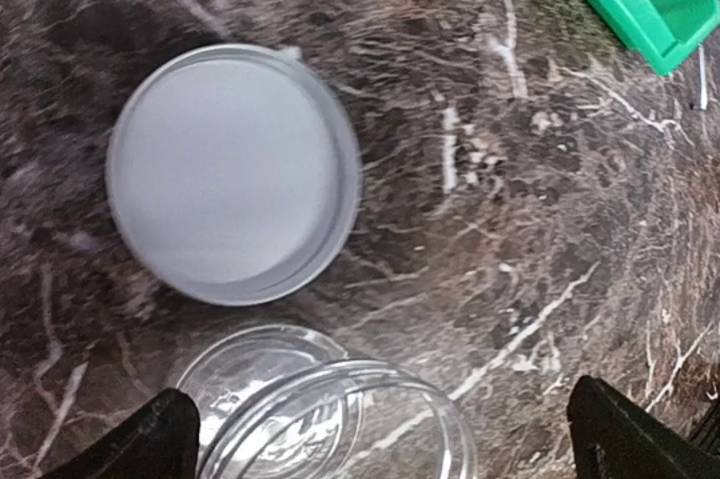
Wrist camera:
Question: If the photo were rotated 360 degrees, which side would the lid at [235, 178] end up on, right or left?
[A] left
[B] right
Answer: [A]

Question: Reading the image from its top edge downward, does the jar come before the lid?
[A] no
[B] yes
Answer: [A]

Question: With y measured upward from the image's bottom edge, is the y of the jar less than the y of the lid?
[A] yes
[B] no
Answer: [A]

Question: If the camera image were accidentally flipped horizontally twice, which side of the gripper would the lid be on, right or left?
[A] left
[B] right
Answer: [A]

